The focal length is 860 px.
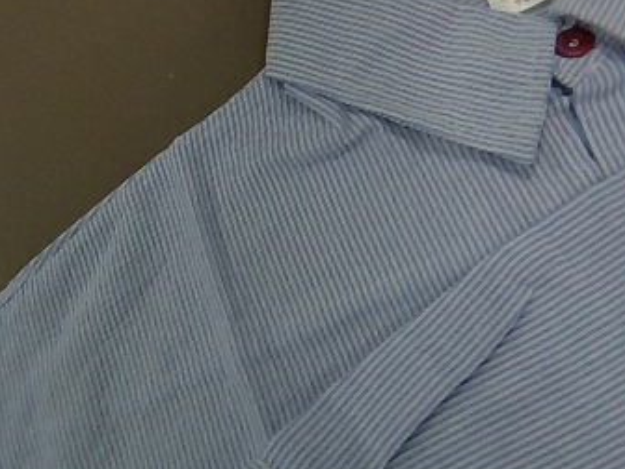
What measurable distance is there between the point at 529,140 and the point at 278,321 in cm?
10.5

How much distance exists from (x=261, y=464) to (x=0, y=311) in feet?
0.445

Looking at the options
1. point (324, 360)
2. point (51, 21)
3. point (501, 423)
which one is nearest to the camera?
point (501, 423)

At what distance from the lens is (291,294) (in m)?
0.316

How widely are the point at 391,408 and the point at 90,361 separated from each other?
0.120 m

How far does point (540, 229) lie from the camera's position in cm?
29.6

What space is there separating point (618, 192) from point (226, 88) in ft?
0.505

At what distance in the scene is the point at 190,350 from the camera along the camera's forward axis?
1.045 ft

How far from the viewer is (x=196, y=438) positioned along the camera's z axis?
306mm

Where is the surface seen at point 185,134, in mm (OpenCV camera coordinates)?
(-52, -40, 350)

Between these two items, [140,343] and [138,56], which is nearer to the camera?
[140,343]

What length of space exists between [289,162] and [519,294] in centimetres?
9.9

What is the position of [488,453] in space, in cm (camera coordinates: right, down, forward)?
(5.5, 6.9, 27.6)

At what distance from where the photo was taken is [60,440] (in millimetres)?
320

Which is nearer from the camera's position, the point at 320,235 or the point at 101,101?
the point at 320,235

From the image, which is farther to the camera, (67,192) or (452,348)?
(67,192)

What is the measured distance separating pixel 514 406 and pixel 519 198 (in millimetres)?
71

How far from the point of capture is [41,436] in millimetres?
324

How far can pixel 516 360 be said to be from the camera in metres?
0.285

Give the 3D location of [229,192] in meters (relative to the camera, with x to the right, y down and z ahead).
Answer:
(-0.032, -0.016, 0.337)

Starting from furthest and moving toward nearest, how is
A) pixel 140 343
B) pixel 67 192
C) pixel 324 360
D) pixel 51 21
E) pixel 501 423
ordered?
pixel 51 21 → pixel 67 192 → pixel 140 343 → pixel 324 360 → pixel 501 423

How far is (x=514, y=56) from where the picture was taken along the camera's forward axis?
1.038ft

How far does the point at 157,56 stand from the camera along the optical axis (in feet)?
1.211
